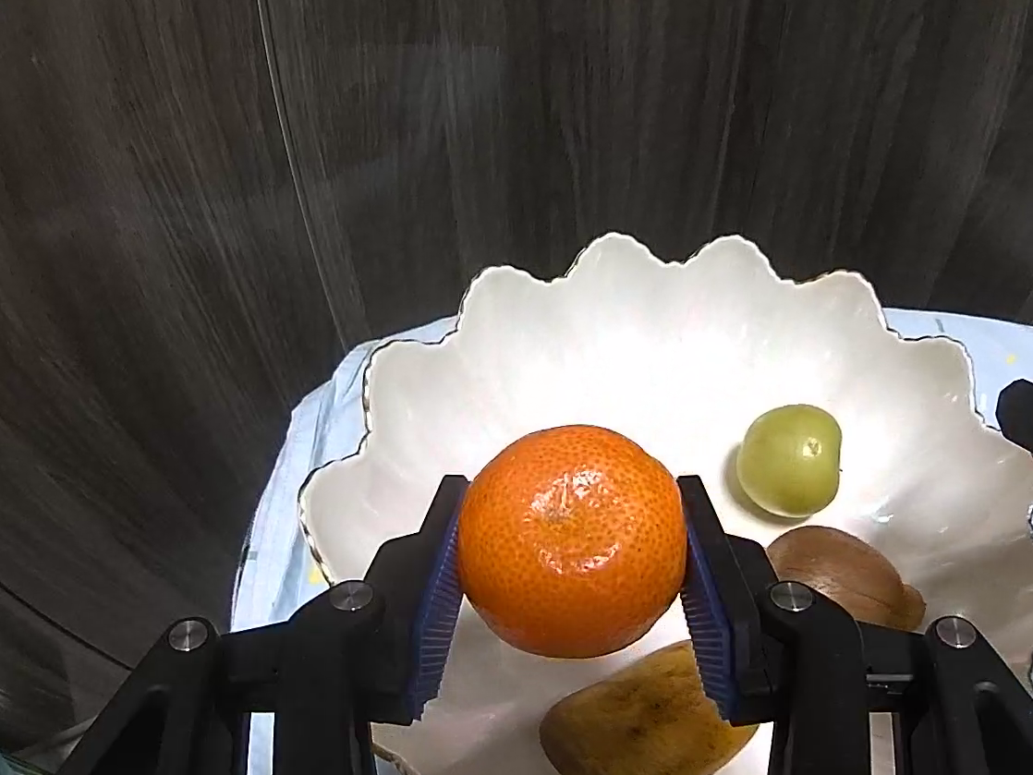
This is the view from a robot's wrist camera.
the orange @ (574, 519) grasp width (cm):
4.0
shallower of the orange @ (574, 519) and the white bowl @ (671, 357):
orange
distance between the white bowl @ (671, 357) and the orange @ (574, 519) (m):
0.193
